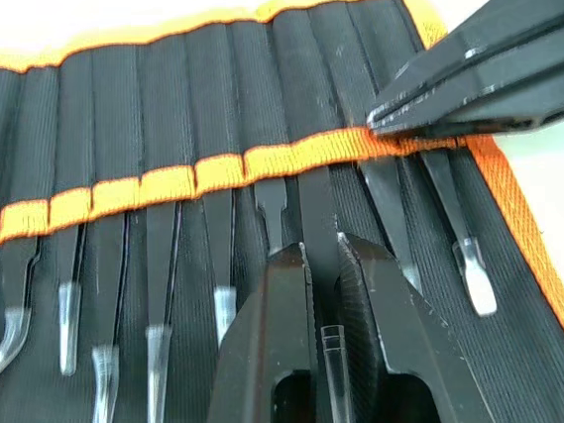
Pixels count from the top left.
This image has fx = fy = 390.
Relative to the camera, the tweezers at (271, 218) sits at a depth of 10.9 cm.
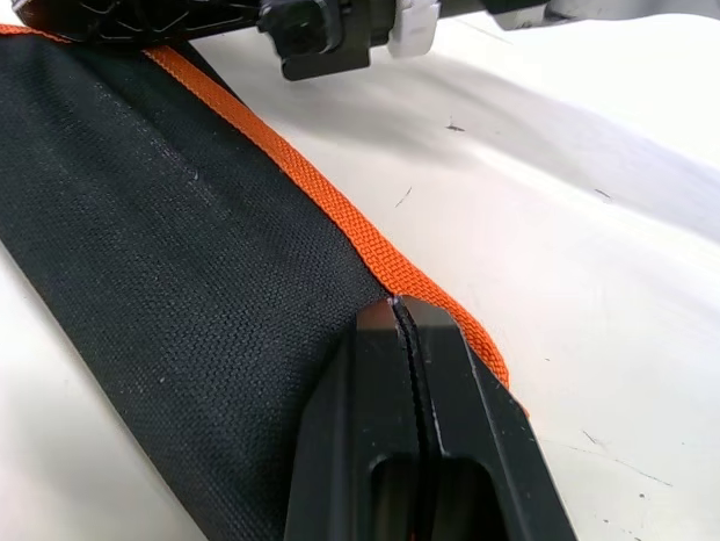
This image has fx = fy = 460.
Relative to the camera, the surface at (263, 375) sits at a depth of 8.3 cm.
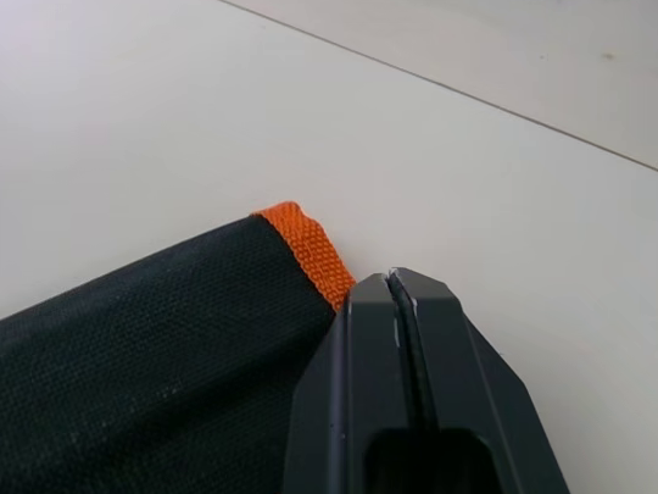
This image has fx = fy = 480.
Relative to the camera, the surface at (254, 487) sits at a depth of 7.9 cm.
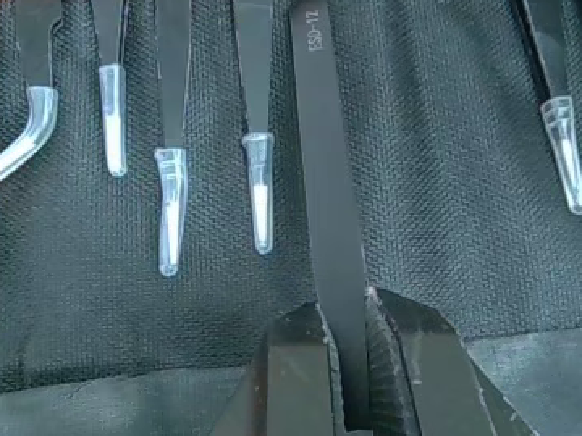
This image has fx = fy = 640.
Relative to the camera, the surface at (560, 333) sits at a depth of 12.2 cm.
